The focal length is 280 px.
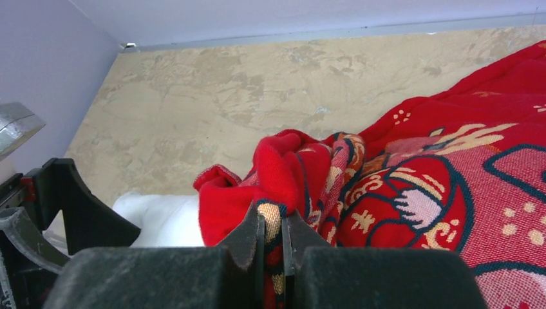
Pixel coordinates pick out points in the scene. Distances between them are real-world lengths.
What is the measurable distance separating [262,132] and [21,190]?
298mm

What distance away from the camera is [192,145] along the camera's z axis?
1.599 feet

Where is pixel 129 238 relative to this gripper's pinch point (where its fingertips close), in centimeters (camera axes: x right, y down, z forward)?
(-15.0, 5.5, 13.5)

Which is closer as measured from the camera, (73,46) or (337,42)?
(337,42)

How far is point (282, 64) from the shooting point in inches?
19.26

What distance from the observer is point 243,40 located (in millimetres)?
551

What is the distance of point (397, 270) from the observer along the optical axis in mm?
33

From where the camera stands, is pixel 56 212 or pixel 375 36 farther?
pixel 375 36

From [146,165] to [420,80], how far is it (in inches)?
18.50

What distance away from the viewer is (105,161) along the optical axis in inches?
21.69

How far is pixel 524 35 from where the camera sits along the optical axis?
362 mm

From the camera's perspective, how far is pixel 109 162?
1.797 ft

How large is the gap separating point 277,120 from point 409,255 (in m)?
0.419

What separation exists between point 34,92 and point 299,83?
552 mm

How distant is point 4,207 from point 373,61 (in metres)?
0.448

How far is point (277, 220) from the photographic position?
112 millimetres

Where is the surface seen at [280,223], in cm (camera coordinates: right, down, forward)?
(0.1, 2.5, 11.0)

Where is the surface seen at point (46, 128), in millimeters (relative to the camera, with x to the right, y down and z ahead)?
(-501, -65, 596)

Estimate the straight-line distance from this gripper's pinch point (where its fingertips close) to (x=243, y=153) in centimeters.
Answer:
30.2

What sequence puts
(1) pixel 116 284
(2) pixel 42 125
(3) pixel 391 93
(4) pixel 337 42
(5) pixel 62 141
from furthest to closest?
1. (5) pixel 62 141
2. (4) pixel 337 42
3. (3) pixel 391 93
4. (2) pixel 42 125
5. (1) pixel 116 284

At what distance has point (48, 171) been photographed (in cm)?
25.1

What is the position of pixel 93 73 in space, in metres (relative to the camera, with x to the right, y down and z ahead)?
(-0.451, -0.208, 0.673)

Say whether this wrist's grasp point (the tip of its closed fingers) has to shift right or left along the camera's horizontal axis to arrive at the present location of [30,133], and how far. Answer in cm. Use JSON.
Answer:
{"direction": "left", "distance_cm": 17.0}

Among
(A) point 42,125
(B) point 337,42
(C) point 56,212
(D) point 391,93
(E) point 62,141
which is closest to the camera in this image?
(A) point 42,125

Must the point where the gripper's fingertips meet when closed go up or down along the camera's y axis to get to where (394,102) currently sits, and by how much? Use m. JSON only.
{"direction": "up", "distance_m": 0.105}

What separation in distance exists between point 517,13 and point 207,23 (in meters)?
0.514
